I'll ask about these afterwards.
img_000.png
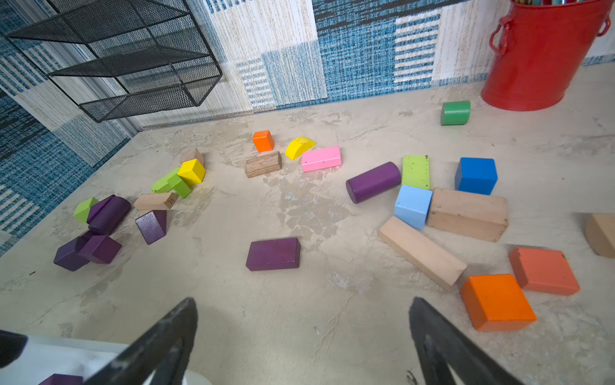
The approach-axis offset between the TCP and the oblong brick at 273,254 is 4.9 inches.
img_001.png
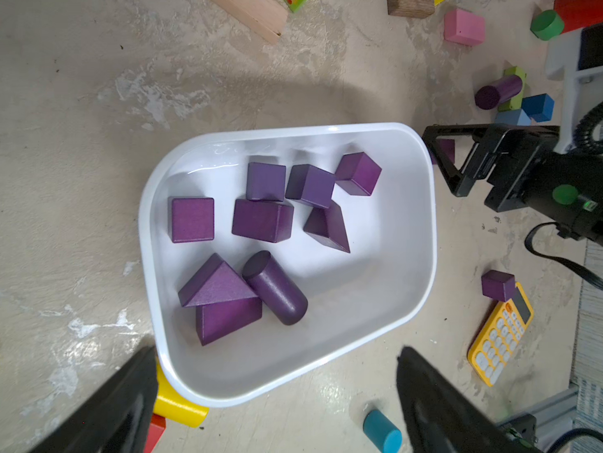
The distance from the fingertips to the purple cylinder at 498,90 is 16.8 inches.
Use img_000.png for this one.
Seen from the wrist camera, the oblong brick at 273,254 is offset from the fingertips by 1.4 inches to the left.
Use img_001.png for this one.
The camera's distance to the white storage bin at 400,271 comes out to 11.3 inches.
